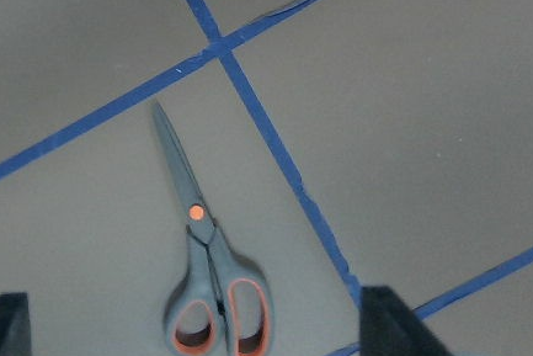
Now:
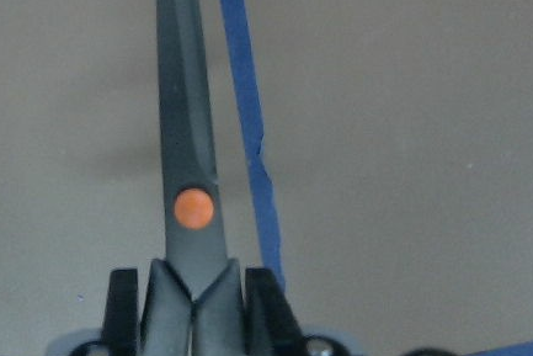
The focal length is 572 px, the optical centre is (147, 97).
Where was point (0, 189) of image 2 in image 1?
[155, 259]
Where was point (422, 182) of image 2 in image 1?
[410, 177]
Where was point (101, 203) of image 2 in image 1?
[217, 250]
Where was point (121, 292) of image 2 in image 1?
on the gripper
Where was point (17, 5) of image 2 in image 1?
[133, 152]
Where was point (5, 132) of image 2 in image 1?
[148, 225]
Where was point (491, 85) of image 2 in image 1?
[432, 106]
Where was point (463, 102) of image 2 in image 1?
[418, 122]
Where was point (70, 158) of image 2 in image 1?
[190, 229]
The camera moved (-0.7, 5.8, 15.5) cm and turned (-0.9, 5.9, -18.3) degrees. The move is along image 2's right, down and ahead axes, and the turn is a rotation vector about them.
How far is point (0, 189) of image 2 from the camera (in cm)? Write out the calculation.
In image 1: (155, 259)
Lens distortion: small
With the camera's turn undone = (155, 259) rotated by (0.9, -5.9, 18.3) degrees = (47, 236)
Parallax in x = 47 - 0 = 47 px
Pixels from centre = 47 - 147 = -100 px
Depth = (focal length × move right - pixels from centre × move ahead) / parallax = (572 × (-0.7) - (-100) × 15.5) / 47 = (-400.4 - (-1550)) / 47 = 1149.6 / 47 = 24.5 cm
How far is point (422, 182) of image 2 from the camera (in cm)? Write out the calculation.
In image 1: (410, 177)
Lens distortion: small
With the camera's turn undone = (410, 177) rotated by (0.9, -5.9, 18.3) degrees = (307, 231)
Parallax in x = 307 - 422 = -115 px
Pixels from centre = 307 - 147 = 160 px
Depth = (focal length × move right - pixels from centre × move ahead) / parallax = (572 × (-0.7) - 160 × 15.5) / (-115) = (-400.4 - 2480) / (-115) = -2880.4 / (-115) = 25.0 cm
